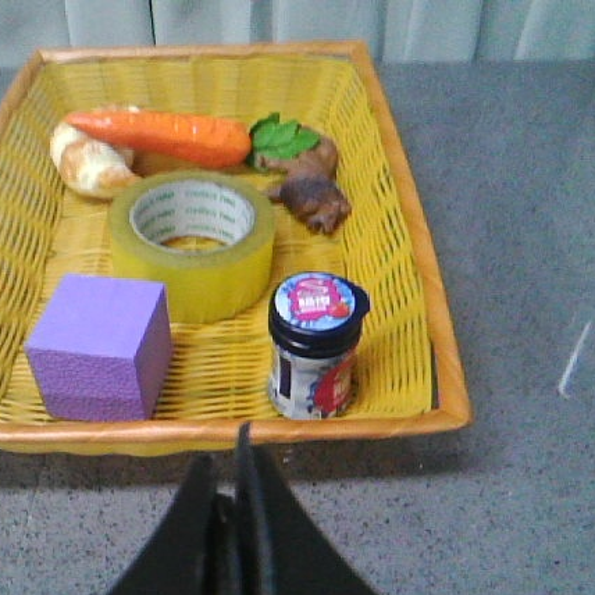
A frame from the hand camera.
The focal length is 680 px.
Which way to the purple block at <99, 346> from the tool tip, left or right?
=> Left.
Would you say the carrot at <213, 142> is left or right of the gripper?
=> Left.
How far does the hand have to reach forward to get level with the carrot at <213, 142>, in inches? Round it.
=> 17 inches.
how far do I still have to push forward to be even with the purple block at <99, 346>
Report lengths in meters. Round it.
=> 0.22 meters.
